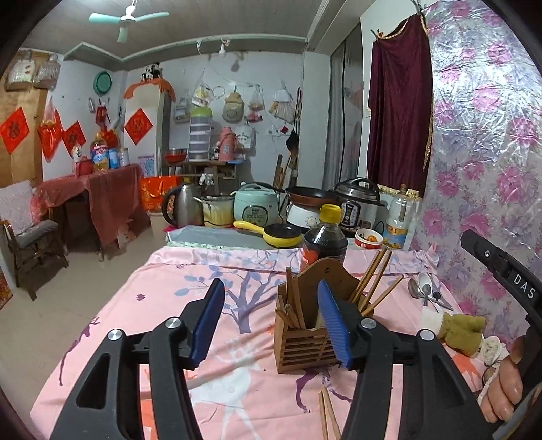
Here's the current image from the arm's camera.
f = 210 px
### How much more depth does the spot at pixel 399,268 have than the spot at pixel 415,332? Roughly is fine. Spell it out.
two hundred eighty-eight millimetres

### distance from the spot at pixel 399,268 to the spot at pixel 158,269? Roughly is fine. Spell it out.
eight hundred five millimetres

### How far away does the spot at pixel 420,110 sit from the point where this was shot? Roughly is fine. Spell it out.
five hundred sixty-five millimetres

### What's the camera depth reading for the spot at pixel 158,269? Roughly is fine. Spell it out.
five hundred fifty-six millimetres

